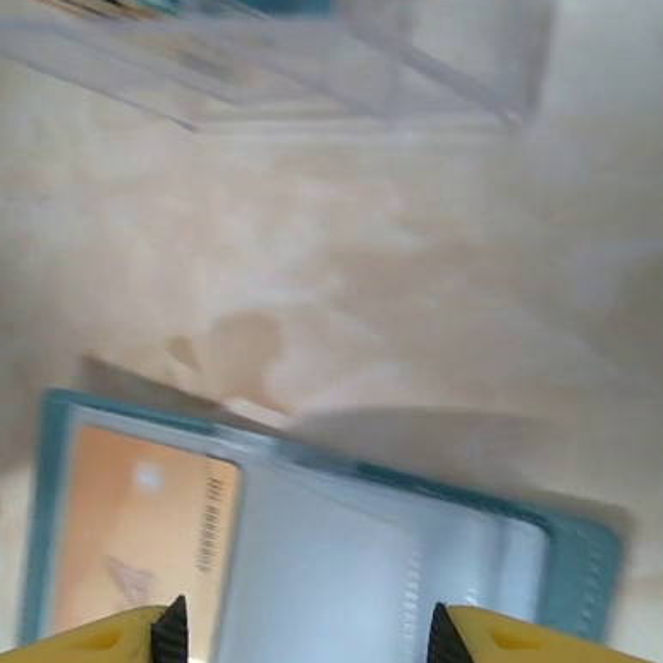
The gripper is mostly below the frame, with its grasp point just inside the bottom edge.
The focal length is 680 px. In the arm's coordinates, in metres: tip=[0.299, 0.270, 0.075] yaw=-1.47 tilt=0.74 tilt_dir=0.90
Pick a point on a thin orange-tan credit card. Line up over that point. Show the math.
Thin orange-tan credit card: pixel (152, 509)
Going straight down, the gripper lands at: (457, 560)
Offset right in the picture: about -0.084 m
Offset up in the picture: about 0.005 m
Picture right, in the arm's axes = (cos(yaw), sin(yaw)) = (cos(-1.47), sin(-1.47)) = (0.101, -0.995)
Picture up, in the arm's axes = (-sin(yaw), cos(yaw)) = (0.995, 0.101)
Move = offset right * picture right + offset up * picture up = -0.084 * (0.101, -0.995) + 0.005 * (0.995, 0.101) = (-0.004, 0.084) m
Goal = tip + move = (0.299, 0.270) + (-0.004, 0.084) = (0.295, 0.354) m
Length of the move = sqrt((-0.004)^2 + 0.084^2) = 0.084 m
Lined up before moving (within 0.02 m)? 0.084 >= 0.02, so no
